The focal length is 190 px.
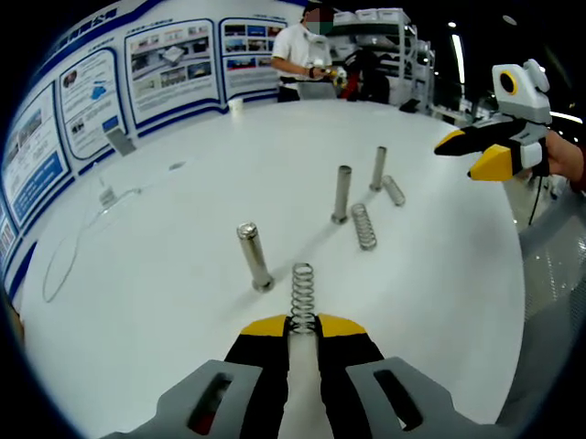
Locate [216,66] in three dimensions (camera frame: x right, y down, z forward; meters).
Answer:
(-0.870, -1.689, 1.418)

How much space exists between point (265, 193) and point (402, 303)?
193 mm

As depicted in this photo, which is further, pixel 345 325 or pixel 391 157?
pixel 391 157

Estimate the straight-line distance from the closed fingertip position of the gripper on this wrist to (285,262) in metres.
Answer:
0.052

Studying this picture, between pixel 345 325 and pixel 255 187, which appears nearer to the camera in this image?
pixel 345 325

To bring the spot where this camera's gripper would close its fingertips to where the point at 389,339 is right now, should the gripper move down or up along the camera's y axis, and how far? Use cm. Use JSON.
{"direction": "down", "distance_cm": 1.9}

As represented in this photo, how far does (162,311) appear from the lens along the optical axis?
0.389ft

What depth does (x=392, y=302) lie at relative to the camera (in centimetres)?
12.4

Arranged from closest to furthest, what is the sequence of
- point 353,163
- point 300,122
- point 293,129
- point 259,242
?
point 259,242 < point 353,163 < point 293,129 < point 300,122

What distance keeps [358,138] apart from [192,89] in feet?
6.493

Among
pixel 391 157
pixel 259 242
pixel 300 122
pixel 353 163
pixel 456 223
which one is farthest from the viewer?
pixel 300 122

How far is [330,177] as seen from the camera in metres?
0.261

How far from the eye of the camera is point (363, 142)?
390 mm

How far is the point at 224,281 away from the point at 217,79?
89.65 inches

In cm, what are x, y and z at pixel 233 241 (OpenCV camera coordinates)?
(-6.2, 1.7, 17.7)

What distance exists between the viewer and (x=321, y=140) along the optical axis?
39.6 centimetres

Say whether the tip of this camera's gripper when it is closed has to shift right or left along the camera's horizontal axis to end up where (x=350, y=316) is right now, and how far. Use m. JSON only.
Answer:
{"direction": "right", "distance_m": 0.032}

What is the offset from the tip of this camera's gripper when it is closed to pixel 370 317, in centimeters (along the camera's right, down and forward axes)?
(4.7, 0.6, 0.1)

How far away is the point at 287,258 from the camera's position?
16.1 cm

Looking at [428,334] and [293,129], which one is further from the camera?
[293,129]

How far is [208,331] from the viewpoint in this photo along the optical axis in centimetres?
11.1

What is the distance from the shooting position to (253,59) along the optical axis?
1631mm

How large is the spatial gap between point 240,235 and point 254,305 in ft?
0.192

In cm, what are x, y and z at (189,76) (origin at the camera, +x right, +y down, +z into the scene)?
(-109.2, -149.7, 129.9)

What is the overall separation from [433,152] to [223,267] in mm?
515

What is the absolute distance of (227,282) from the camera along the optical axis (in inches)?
5.66

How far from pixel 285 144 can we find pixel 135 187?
0.337 meters
